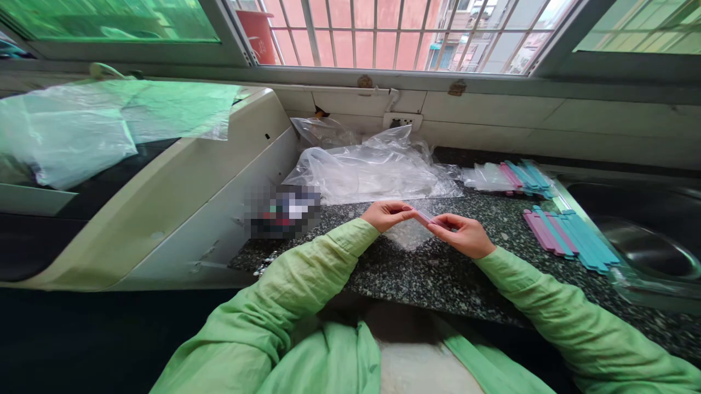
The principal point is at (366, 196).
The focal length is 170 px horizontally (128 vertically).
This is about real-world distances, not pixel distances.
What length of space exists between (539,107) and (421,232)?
53.0 cm

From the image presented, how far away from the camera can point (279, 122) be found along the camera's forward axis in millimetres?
460

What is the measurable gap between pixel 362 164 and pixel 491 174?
34.0 centimetres

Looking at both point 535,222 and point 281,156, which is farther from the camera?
point 281,156

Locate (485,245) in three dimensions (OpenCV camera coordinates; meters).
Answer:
(0.179, 0.097, 0.260)

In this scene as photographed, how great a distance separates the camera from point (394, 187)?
17.68 inches

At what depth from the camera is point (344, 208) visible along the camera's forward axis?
410 millimetres

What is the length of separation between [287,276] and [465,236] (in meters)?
0.28

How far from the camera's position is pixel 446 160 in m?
0.55

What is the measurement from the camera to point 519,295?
0.24m

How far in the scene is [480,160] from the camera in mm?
553

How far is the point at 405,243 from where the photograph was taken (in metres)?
0.34

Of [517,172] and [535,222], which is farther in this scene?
[517,172]

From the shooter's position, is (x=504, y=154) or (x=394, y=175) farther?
(x=504, y=154)

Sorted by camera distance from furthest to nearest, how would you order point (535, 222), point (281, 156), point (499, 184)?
point (281, 156) → point (499, 184) → point (535, 222)

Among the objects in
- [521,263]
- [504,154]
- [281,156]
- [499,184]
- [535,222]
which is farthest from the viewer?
[504,154]

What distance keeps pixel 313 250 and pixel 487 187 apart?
0.45m

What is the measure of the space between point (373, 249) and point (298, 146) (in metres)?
0.47

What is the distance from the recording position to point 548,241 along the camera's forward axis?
0.34 metres

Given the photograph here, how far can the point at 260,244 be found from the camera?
34.5 cm

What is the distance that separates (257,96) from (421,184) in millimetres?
465

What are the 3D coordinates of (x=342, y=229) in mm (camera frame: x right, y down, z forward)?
(-41, 72, 289)

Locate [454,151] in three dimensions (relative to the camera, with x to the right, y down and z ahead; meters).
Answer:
(0.307, -0.213, 0.604)
